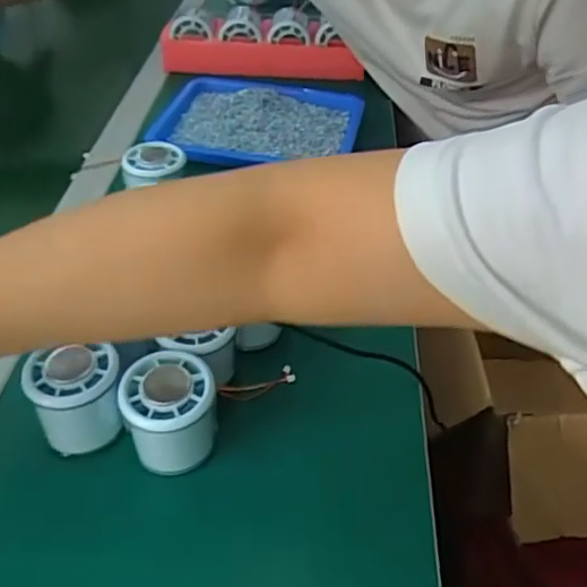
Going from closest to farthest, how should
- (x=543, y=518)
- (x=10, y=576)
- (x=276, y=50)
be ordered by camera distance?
(x=10, y=576) < (x=543, y=518) < (x=276, y=50)

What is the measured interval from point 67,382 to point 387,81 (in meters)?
0.56

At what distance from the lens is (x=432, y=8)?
61.7 centimetres

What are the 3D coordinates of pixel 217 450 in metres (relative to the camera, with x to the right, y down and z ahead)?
(-0.050, 0.102, 0.437)

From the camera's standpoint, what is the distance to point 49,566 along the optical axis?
1.277 ft

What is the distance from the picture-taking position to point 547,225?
0.24m

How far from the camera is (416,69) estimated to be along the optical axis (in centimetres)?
68.3

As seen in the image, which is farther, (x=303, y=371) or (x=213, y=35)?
(x=213, y=35)

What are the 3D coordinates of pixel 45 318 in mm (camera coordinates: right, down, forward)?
(-120, 12, 318)

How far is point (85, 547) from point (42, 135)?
1490mm

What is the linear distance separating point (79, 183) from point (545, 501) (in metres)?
0.51

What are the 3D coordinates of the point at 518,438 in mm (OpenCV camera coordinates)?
(189, 121, 563)

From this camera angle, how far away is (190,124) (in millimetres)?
733

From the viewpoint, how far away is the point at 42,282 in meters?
0.31

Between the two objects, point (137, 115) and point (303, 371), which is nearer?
point (303, 371)

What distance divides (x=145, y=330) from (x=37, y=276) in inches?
2.36

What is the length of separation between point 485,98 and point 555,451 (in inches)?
15.04

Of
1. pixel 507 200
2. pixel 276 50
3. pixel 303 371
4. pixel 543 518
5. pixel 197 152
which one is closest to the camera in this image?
pixel 507 200

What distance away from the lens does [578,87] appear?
0.62 m

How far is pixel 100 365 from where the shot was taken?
0.41m

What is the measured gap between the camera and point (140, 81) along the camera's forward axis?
894 mm

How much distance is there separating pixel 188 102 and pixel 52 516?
516 mm

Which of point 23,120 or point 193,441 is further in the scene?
point 23,120
